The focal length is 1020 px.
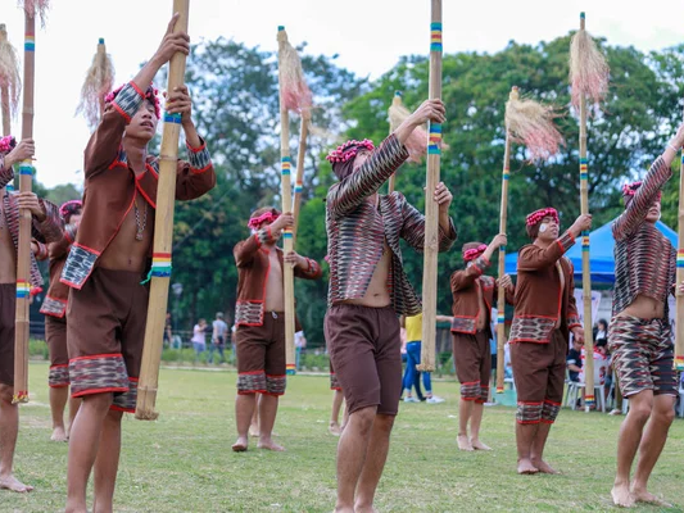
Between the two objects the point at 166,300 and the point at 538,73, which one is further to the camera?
the point at 538,73

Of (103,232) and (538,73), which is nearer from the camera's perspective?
(103,232)

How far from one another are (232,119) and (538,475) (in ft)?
162

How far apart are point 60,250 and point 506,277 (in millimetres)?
4464

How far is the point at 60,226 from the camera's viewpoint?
25.3ft

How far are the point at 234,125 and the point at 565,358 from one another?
159 feet

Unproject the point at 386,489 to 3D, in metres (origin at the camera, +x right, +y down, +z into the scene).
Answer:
(0.33, 1.71, 7.50)

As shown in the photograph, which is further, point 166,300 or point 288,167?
point 288,167

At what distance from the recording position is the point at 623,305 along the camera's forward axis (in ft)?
25.2

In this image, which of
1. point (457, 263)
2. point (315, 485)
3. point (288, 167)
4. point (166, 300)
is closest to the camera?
point (166, 300)

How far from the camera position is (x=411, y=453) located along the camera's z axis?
33.3 ft

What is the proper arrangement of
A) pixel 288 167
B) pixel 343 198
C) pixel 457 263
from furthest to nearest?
pixel 457 263 → pixel 288 167 → pixel 343 198

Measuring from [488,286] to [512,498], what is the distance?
5653 millimetres

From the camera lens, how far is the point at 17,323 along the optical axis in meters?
6.62

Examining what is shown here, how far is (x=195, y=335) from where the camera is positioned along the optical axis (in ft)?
123

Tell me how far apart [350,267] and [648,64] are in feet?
115

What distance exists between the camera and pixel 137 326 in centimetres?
556

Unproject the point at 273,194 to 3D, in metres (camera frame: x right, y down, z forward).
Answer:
(-3.71, -3.40, 55.94)

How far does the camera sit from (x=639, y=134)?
122 feet

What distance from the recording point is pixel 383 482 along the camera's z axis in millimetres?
7816

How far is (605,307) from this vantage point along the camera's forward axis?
23766mm

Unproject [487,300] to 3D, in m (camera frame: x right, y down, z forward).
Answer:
(1.77, 0.54, 12.45)

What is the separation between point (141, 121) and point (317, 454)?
502cm
